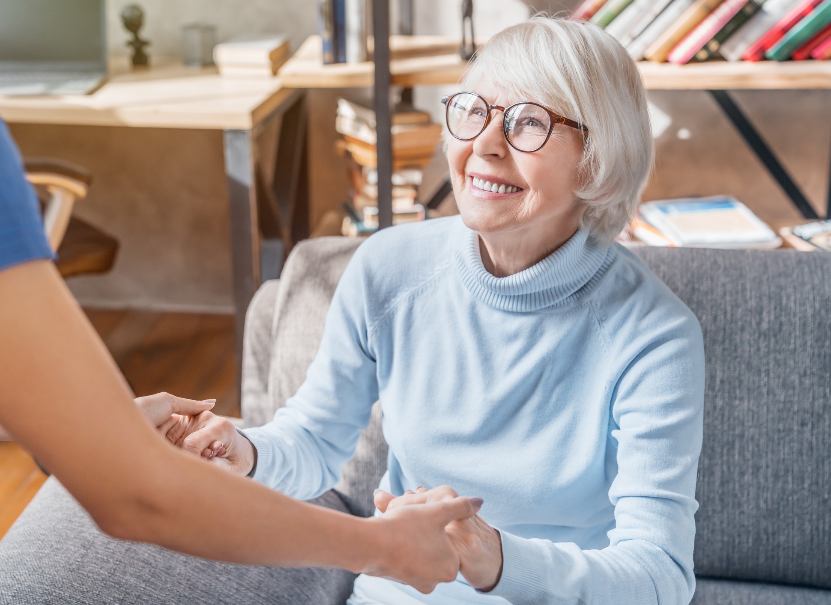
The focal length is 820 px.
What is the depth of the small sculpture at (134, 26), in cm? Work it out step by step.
Edges: (130, 4), (143, 66)
True span ≈ 19.3 cm
Span in the image = √((143 - 130)² + (66 - 4)²) = 63 px
Distance from the camera = focal length × true span / span in the image = 820 × 19.3 / 63 = 251.2 cm
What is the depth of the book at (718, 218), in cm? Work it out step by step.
Edges: (639, 208), (781, 242)
True span ≈ 37.3 cm
Span in the image = √((781 - 639)² + (242 - 208)²) = 146 px
Distance from the camera = focal length × true span / span in the image = 820 × 37.3 / 146 = 209.5 cm
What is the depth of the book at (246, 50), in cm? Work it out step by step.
Edges: (213, 55), (289, 48)
True span ≈ 21.3 cm
Span in the image = √((289 - 213)² + (55 - 48)²) = 76 px
Distance from the camera = focal length × true span / span in the image = 820 × 21.3 / 76 = 229.8 cm
